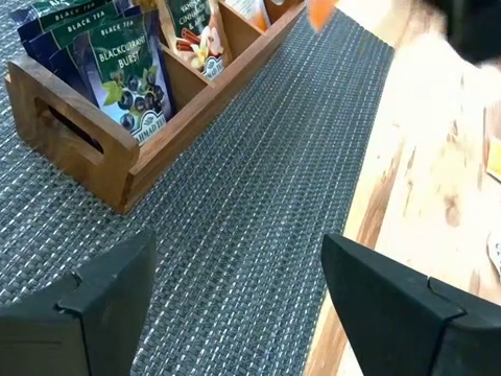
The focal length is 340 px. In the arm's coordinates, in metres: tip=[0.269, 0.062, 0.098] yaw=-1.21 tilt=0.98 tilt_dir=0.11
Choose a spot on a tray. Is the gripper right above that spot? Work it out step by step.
Tray: at (120, 136)
Going straight down, the gripper lands at: (175, 316)
Error right in the picture ≈ -0.047 m
Error up in the picture ≈ 0.062 m
Picture right, in the arm's axes = (cos(yaw), sin(yaw)) = (cos(-1.21), sin(-1.21)) = (0.353, -0.936)
Picture up, in the arm's axes = (-sin(yaw), cos(yaw)) = (0.936, 0.353)
Move = error right × picture right + error up × picture up = -0.047 × (0.353, -0.936) + 0.062 × (0.936, 0.353) = (0.041, 0.066) m
New position = tip + move = (0.269, 0.062) + (0.041, 0.066) = (0.310, 0.128) m
Length of the move = √(0.041² + 0.066²) = 0.078 m
Lined up (within 0.02 m)? 0.078 ≥ 0.02, so no
